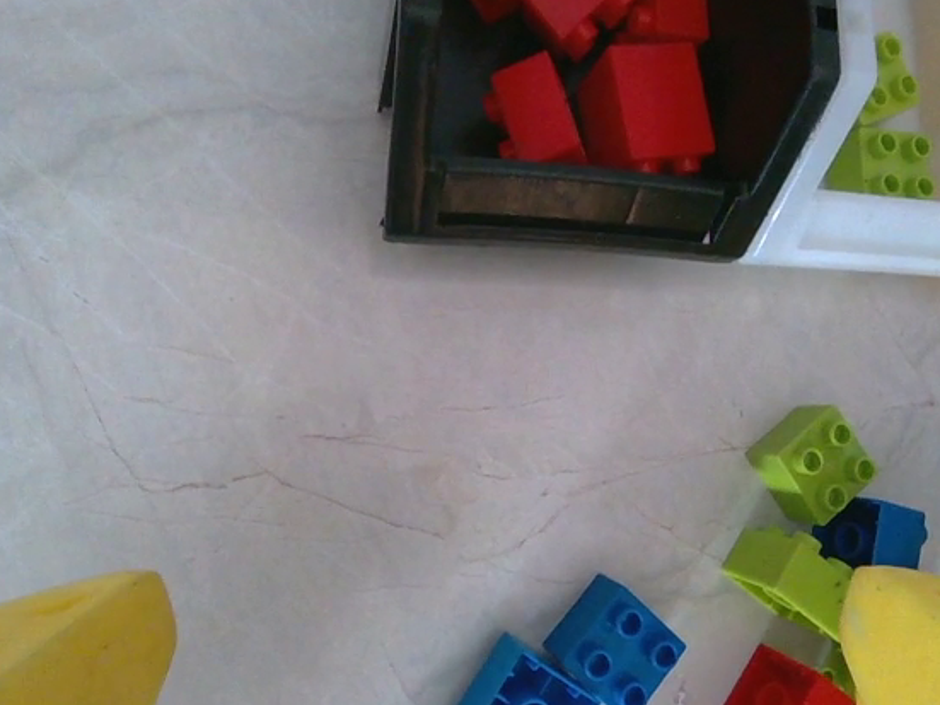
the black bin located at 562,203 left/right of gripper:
right
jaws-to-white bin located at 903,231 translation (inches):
right by 6 / up by 0 / forward by 6
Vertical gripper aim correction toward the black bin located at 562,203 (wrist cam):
up
